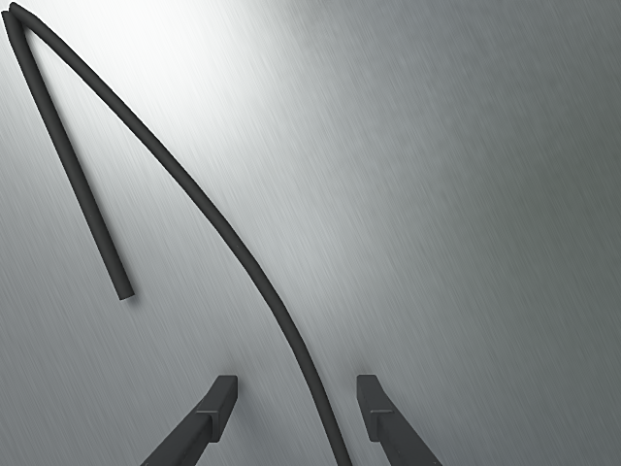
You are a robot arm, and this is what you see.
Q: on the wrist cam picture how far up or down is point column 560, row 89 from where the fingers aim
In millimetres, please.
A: On the wrist cam picture, point column 560, row 89 is away from where the fingers aim, vertically, by 149 mm up.
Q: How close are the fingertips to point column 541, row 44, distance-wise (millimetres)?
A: Distance from the claw tips to point column 541, row 44 is estimated at 213 mm.
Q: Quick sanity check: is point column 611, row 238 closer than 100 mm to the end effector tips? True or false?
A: False.
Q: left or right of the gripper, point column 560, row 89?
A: Relative to the end effector, point column 560, row 89 falls on the right.
